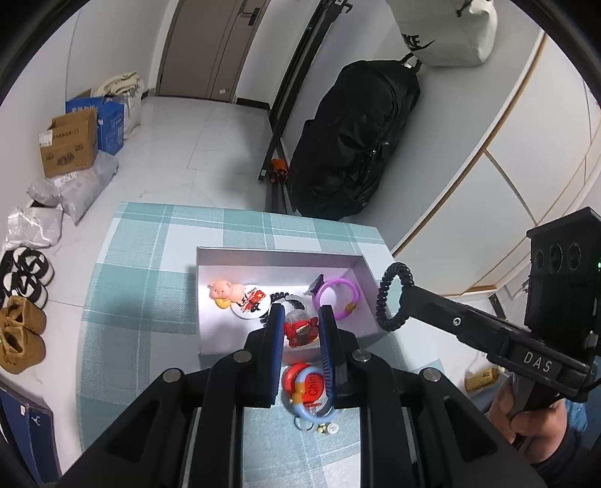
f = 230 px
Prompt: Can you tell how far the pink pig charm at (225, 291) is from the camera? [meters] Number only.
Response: 0.215

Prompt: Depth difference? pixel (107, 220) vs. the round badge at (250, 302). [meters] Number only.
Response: 0.426

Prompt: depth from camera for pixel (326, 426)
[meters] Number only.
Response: 0.174

